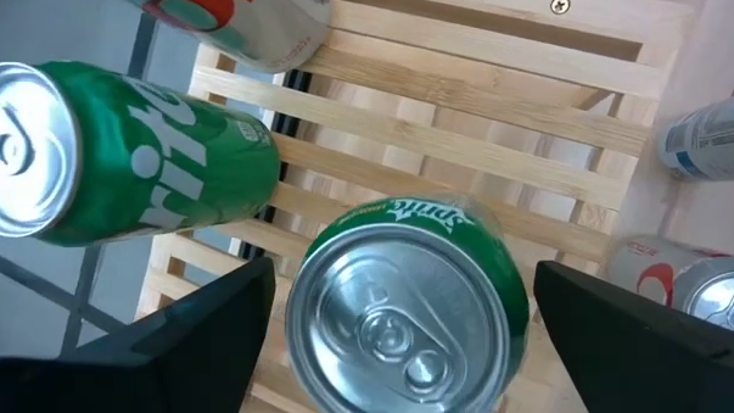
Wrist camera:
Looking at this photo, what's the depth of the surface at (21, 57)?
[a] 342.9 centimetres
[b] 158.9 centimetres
b
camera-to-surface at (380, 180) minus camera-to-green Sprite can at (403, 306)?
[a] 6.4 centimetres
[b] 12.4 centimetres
b
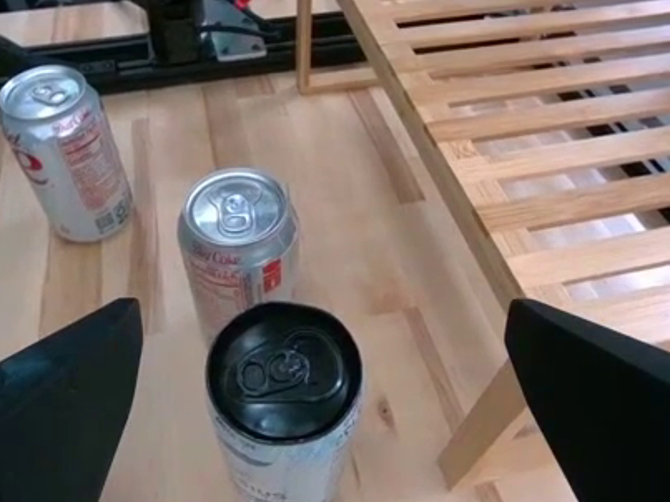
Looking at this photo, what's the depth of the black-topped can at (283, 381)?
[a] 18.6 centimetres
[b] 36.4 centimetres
a
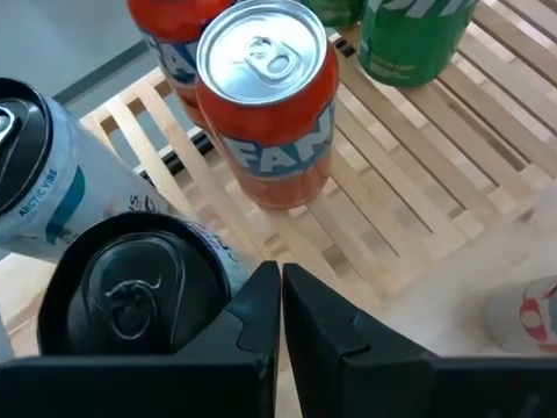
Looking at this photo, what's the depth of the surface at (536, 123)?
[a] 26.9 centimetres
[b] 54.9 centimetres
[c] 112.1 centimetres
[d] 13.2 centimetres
a
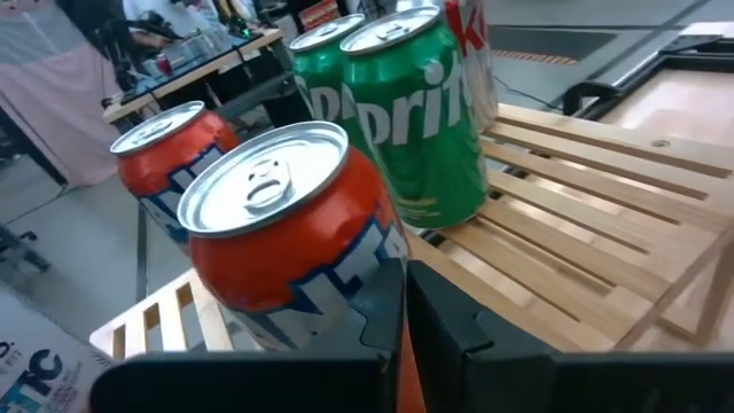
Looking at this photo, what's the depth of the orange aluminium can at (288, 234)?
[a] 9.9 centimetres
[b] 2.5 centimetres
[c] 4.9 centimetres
a
